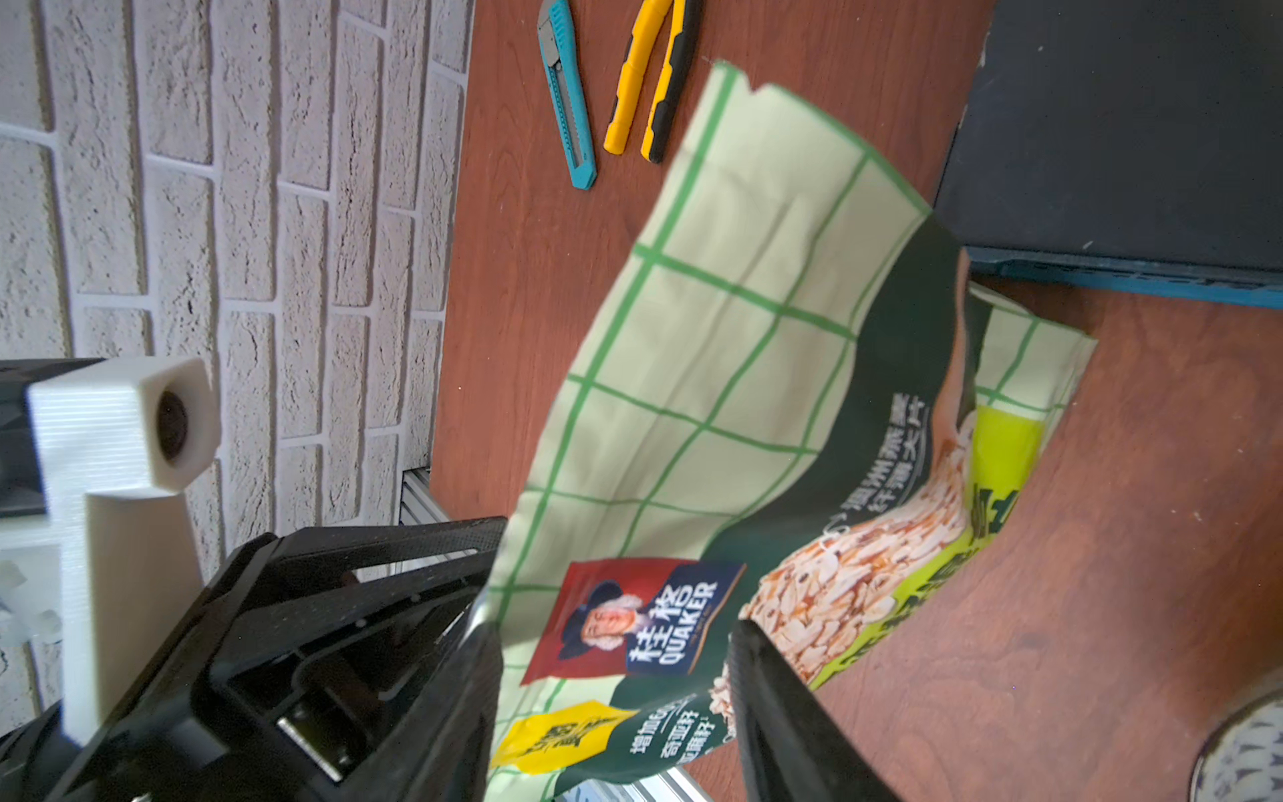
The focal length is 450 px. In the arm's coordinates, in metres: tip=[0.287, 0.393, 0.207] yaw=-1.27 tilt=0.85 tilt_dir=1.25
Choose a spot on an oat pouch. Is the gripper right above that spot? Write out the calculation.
Oat pouch: at (808, 408)
Where the gripper would land: (682, 613)
Offset right in the image ≈ 0.031 m
Offset up in the image ≈ 0.049 m
Image right, in the arm's axes = (cos(yaw), sin(yaw)) = (cos(-1.27), sin(-1.27)) = (0.296, -0.955)
Image up, in the arm's axes = (-sin(yaw), cos(yaw)) = (0.955, 0.296)
Move = offset right * image right + offset up * image up = 0.031 * (0.296, -0.955) + 0.049 * (0.955, 0.296) = (0.056, -0.015) m
New position = tip + move = (0.287, 0.393) + (0.056, -0.015) = (0.343, 0.378) m
Length of the move = sqrt(0.056^2 + (-0.015)^2) = 0.058 m
Lined up (within 0.02 m)? 0.058 >= 0.02, so no
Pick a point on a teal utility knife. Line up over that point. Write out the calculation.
Teal utility knife: at (558, 85)
Where the gripper would land: (682, 613)
Offset right in the image ≈ -0.233 m
Offset up in the image ≈ 0.290 m
Image right, in the arm's axes = (cos(yaw), sin(yaw)) = (cos(-1.27), sin(-1.27)) = (0.296, -0.955)
Image up, in the arm's axes = (-sin(yaw), cos(yaw)) = (0.955, 0.296)
Move = offset right * image right + offset up * image up = -0.233 * (0.296, -0.955) + 0.290 * (0.955, 0.296) = (0.208, 0.308) m
New position = tip + move = (0.287, 0.393) + (0.208, 0.308) = (0.495, 0.701) m
Length of the move = sqrt(0.208^2 + 0.308^2) = 0.372 m
Lined up before moving (within 0.02 m)? 0.372 >= 0.02, so no
